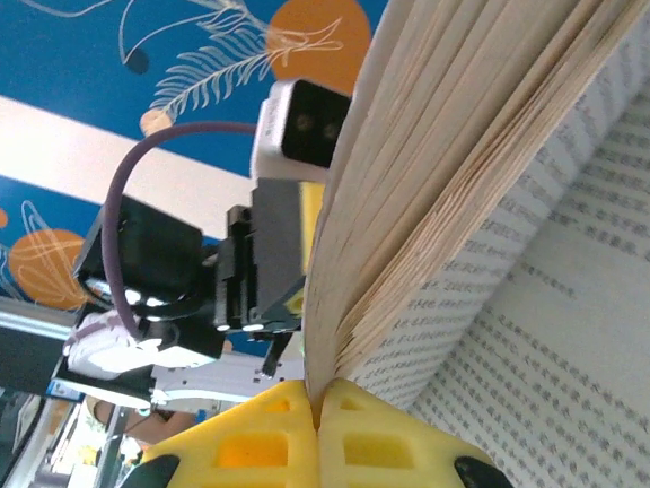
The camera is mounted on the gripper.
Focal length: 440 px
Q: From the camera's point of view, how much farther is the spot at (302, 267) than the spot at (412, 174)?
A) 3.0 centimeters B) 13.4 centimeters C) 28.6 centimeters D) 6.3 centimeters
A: D) 6.3 centimeters
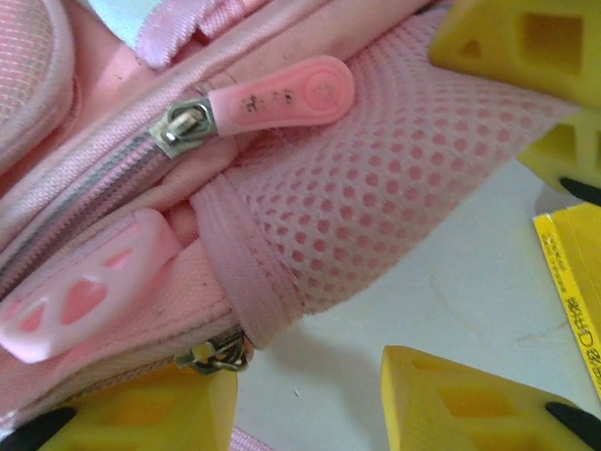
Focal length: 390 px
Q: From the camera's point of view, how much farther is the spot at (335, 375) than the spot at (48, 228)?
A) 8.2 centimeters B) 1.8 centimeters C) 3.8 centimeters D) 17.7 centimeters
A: A) 8.2 centimeters
